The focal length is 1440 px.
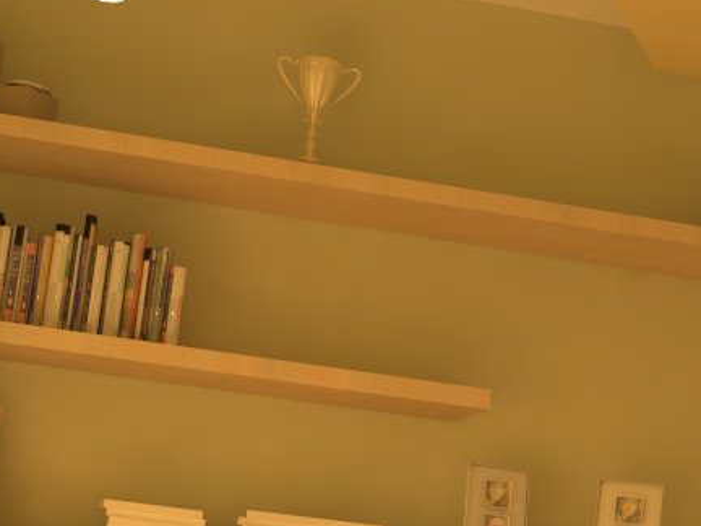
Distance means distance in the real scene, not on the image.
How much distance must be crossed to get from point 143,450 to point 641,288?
3.88 feet

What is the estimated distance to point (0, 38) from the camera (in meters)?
3.14

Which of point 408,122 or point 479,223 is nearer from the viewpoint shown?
point 479,223

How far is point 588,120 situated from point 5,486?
1.54 m

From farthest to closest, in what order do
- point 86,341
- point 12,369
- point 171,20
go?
1. point 171,20
2. point 12,369
3. point 86,341

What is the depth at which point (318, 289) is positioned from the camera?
3.16 meters

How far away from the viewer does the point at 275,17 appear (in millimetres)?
3260

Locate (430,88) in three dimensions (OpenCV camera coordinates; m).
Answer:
(0.18, -0.39, 3.29)

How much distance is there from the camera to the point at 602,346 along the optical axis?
128 inches

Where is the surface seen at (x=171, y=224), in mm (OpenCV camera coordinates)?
(-388, -81, 3127)

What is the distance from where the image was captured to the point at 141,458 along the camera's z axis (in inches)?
119

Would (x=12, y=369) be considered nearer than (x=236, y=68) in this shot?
Yes

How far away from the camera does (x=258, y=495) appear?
3.05 meters

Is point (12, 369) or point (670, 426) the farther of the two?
point (670, 426)

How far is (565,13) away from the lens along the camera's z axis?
11.1ft

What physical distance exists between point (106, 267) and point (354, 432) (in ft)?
2.18

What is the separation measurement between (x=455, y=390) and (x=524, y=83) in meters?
0.83

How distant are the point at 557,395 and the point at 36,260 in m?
1.18

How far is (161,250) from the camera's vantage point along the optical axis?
2.88 m

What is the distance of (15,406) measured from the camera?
2.99 m

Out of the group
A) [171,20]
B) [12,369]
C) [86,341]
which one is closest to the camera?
[86,341]

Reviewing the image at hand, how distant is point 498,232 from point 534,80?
1.43 feet

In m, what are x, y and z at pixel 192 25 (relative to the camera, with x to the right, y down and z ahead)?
(-0.35, -0.52, 3.22)
